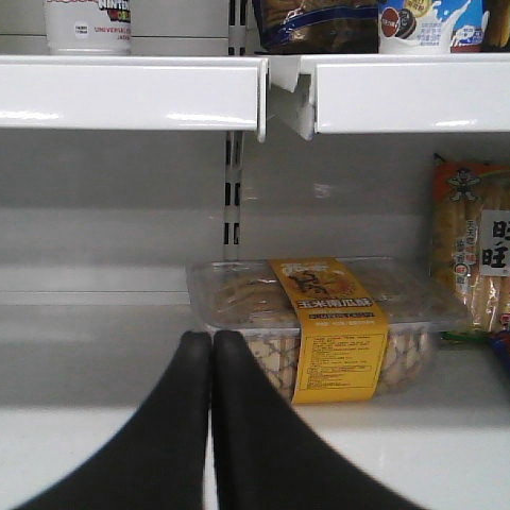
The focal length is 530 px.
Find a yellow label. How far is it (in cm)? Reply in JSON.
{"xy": [344, 326], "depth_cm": 42.9}
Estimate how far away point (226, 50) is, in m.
0.562
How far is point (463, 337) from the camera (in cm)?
56.6
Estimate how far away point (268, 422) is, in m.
0.080
